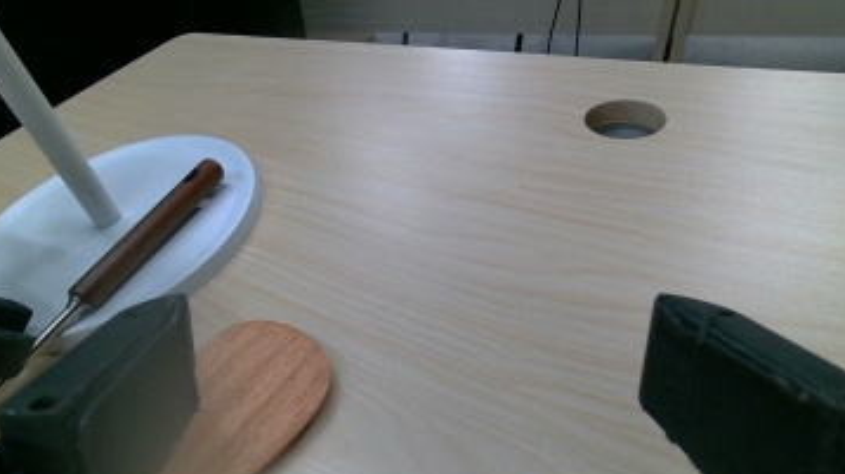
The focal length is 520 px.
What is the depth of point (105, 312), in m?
0.282
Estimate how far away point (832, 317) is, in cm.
21.1
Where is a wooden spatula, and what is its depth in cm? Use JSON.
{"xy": [263, 366], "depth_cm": 24.0}
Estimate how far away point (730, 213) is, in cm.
26.1
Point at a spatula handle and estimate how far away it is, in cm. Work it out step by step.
Location: (161, 220)
Endpoints: (80, 301), (220, 167)
Apparent size = √((220 - 80)² + (301 - 167)²) = 194 px
Physical size ≈ 12.1 cm
Distance = focal length × physical size / apparent size = 520 × 12.1 / 194 = 32.4 cm
